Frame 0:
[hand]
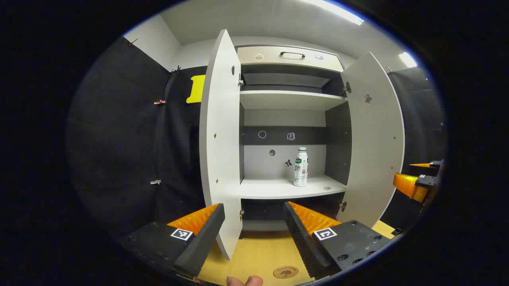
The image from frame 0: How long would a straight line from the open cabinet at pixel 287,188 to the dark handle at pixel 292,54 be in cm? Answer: 69.4
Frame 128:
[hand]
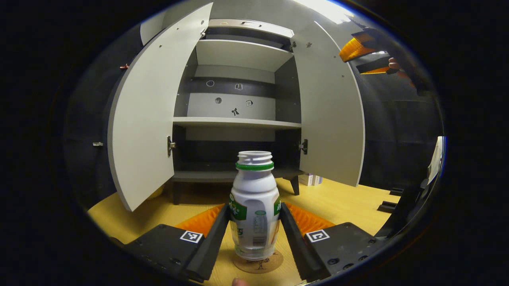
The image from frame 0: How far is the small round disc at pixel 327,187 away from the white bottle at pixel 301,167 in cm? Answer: 17.3
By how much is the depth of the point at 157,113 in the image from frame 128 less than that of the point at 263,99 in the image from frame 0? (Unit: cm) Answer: 31.0
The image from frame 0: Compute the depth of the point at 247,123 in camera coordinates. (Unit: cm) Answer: 73.1
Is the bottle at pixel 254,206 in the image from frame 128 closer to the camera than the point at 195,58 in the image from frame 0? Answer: yes
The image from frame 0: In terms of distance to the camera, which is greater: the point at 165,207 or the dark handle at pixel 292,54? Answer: point at 165,207
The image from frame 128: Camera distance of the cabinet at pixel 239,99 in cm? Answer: 67.8
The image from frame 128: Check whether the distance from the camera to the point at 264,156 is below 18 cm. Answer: yes
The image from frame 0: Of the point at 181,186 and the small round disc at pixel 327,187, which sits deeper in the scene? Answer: point at 181,186
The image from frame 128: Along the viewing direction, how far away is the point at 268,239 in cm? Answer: 10.6
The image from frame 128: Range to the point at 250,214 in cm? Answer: 10.6
